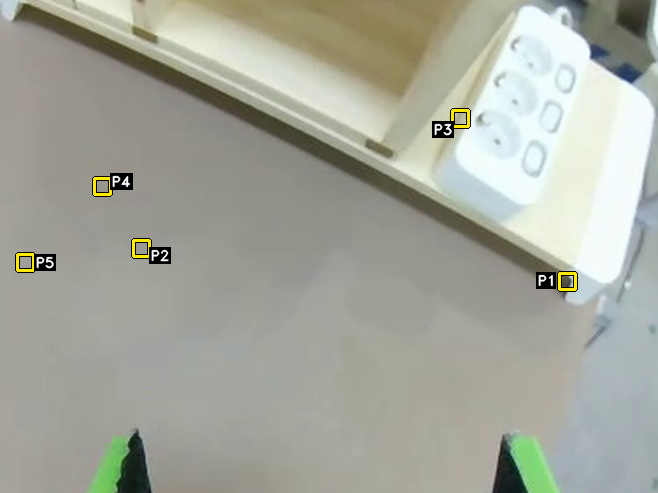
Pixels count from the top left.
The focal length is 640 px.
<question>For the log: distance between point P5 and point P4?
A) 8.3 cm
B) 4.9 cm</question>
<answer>A)</answer>
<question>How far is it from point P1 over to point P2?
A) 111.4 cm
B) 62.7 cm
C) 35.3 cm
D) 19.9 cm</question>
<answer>C)</answer>
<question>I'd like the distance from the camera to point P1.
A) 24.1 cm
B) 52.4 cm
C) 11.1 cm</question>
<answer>B)</answer>
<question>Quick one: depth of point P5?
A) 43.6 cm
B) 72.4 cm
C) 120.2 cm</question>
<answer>A)</answer>
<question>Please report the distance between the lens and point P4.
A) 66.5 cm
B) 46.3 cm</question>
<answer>B)</answer>
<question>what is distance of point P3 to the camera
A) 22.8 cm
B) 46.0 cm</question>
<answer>B)</answer>
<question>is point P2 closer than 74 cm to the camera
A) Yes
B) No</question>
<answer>A)</answer>
